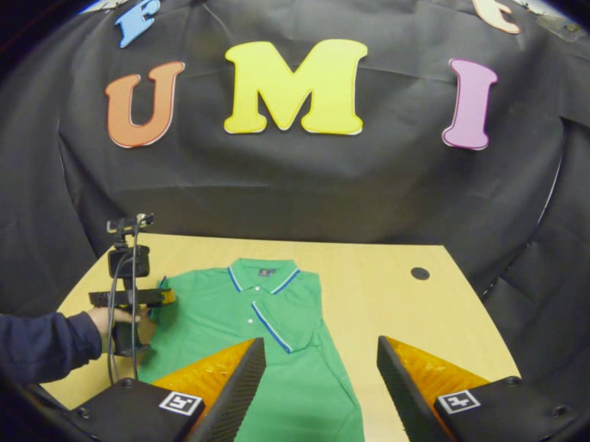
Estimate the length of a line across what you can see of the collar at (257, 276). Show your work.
Physical size ≈ 15.9 cm
Opposite edges: (229, 275), (293, 278)
Size in pixels = √((293 − 229)² + (278 − 275)²) = 64 px
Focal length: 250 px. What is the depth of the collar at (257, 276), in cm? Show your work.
Depth = focal length × physical size ÷ size in pixels = 250 × 15.9 ÷ 64 = 62.1 cm
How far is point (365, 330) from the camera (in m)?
0.458
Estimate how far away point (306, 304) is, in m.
0.516
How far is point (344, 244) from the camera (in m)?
0.748
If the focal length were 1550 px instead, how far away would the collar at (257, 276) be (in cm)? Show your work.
Depth = focal length × physical size ÷ size in pixels = 1550 × 15.9 ÷ 64 = 385.1 cm
